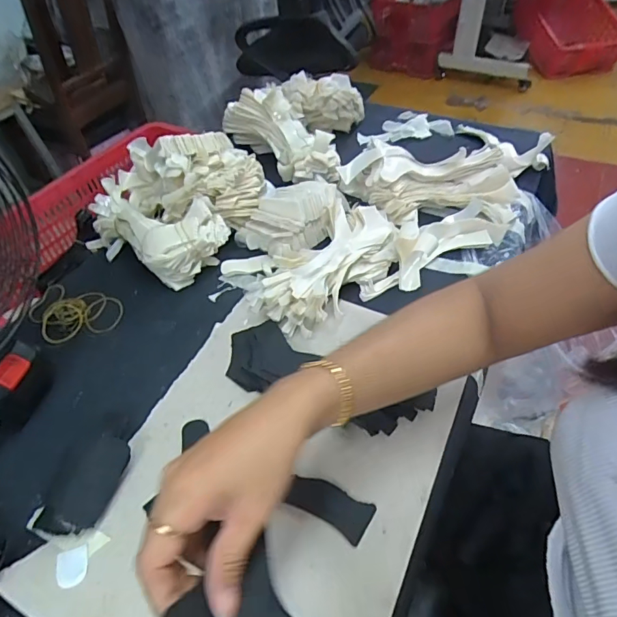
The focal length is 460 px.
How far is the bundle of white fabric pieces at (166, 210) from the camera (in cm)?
61.1
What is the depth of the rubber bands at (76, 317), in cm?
54.3
